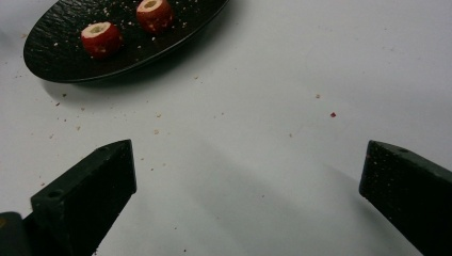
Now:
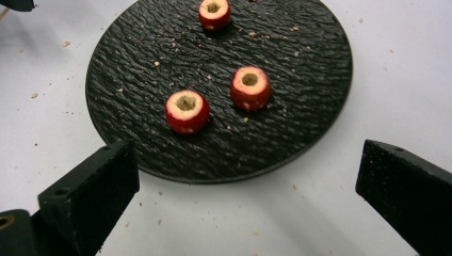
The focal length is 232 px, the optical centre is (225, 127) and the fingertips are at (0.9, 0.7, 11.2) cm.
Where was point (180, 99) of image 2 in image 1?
[93, 28]
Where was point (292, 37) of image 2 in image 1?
out of view
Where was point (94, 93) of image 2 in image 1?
[31, 47]
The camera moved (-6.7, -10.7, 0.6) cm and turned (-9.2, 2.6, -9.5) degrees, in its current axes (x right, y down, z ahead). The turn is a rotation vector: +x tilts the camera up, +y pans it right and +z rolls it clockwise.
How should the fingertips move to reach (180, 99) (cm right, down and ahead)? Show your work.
Match in image 1: (93, 28)
Lens distortion: small
Without the rotation = (93, 28) rotated by (9.2, -2.6, 9.5) degrees = (89, -48)
Parallax in y = -48 − 99 = -147 px
Pixels from centre = -48 − 127 = -175 px
Depth = (focal length × move down − pixels from centre × move ahead) ÷ parallax = (232 × (-10.7) − (-175) × 0.6) ÷ (-147) = (-2482.4 − (-105)) ÷ (-147) = -2377.4 ÷ (-147) = 16.2 cm
Right of the camera = (x − centre x) × depth ÷ focal length = (180 − 225) × 16.2 ÷ 232 = -3.1 cm
Down from the camera = (y − centre y) × depth ÷ focal length = (99 − 127) × 16.2 ÷ 232 = -2.0 cm
Offset = (right, down, depth) − fingertips = (-3.1, -2.0, 16.2) − (0.9, 0.7, 11.2) = (-4.0, -2.7, 5.0) cm
Would closing now pinch that exact spot? no
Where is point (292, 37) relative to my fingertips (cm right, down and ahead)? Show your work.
Match in image 1: out of view, so can't triangulate
Estimated depth ≈ 19.5 cm
Right of the camera = (x − centre x) × depth ÷ focal length = (292 − 225) × 19.5 ÷ 232 = 5.6 cm
Down from the camera = (y − centre y) × depth ÷ focal length = (37 − 127) × 19.5 ÷ 232 = -7.6 cm
Offset = (right, down, depth) − fingertips = (5.6, -7.6, 19.5) − (0.9, 0.7, 11.2) = (4.7, -8.3, 8.3) cm
Would closing now pinch that exact spot? no
